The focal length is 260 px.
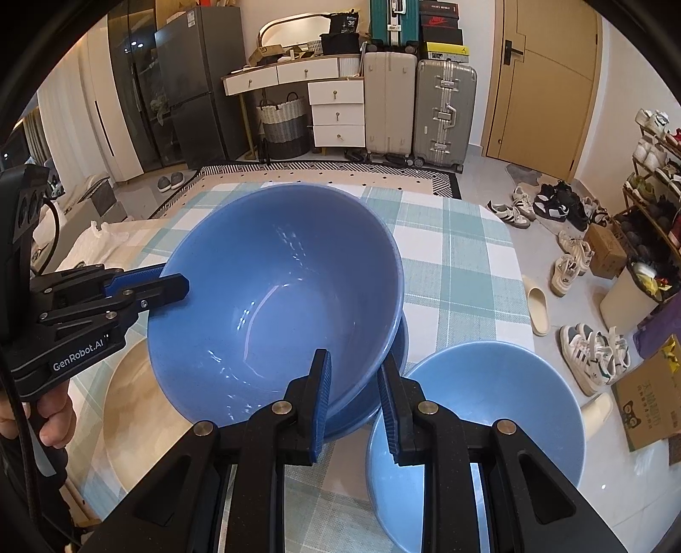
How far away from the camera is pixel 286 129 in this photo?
1.585m

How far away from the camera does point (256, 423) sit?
67 mm

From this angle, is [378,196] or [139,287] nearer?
[139,287]

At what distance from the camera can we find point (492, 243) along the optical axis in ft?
1.273

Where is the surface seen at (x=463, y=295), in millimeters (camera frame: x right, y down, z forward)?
(147, 2, 325)

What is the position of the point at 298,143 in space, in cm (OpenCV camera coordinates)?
(-41.1, -115.0, 171.1)

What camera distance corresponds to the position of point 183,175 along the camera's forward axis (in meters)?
1.814

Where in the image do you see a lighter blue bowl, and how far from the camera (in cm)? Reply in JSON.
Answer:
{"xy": [490, 404], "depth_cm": 19.6}

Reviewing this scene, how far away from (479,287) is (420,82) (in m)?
1.496

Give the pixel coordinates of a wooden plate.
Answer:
[131, 404]

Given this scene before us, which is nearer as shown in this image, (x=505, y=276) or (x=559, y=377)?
(x=559, y=377)

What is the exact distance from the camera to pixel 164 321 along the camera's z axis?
6.07 inches

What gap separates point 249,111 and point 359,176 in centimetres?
117.8

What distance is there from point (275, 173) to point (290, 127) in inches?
15.42

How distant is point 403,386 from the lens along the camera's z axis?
8.9 cm

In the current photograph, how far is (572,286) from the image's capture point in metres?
0.906

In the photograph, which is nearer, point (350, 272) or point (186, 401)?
point (186, 401)

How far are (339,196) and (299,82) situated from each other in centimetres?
184.1

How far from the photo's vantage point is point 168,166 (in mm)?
2015

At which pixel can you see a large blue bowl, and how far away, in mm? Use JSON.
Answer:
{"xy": [276, 298], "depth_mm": 209}
